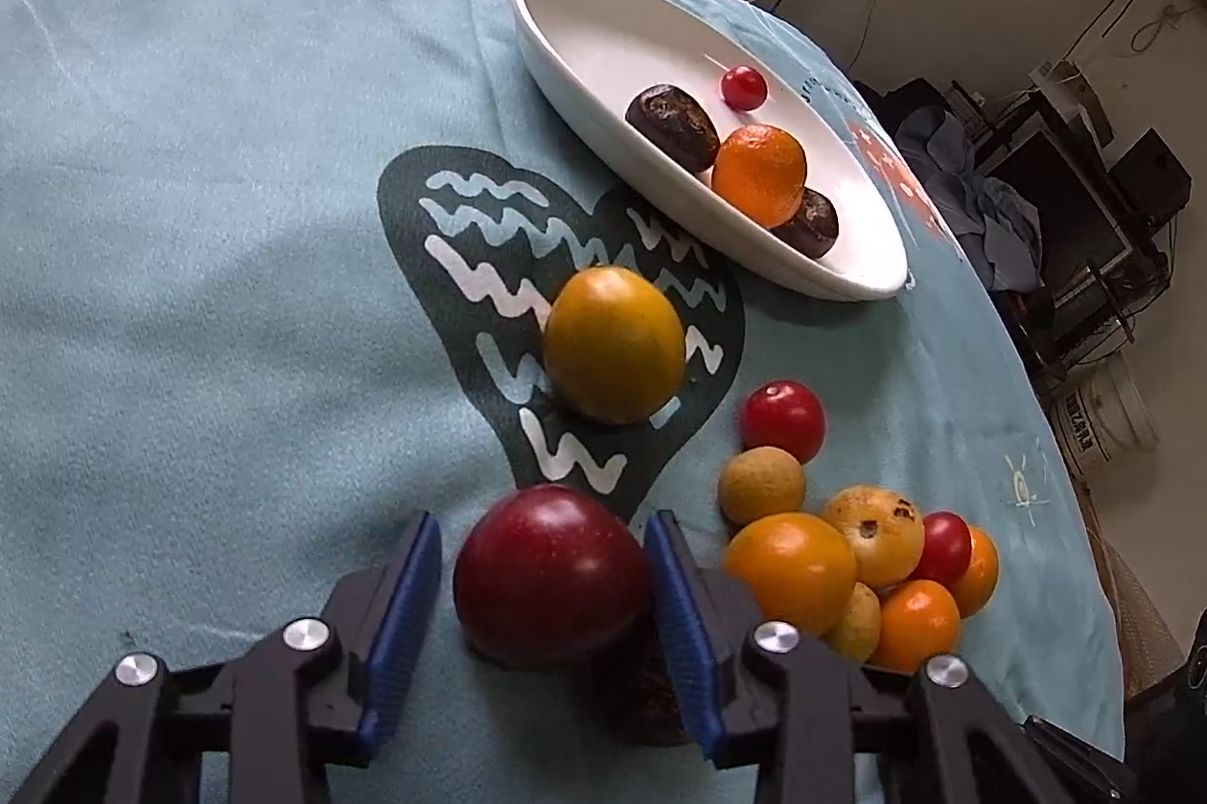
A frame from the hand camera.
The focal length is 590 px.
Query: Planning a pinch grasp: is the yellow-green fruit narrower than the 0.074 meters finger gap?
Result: yep
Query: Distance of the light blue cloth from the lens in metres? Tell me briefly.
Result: Looks like 0.113 meters.
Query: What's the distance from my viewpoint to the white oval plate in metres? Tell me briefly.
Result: Its depth is about 0.296 meters.
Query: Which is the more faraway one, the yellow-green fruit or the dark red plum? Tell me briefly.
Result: The yellow-green fruit sits farther back.
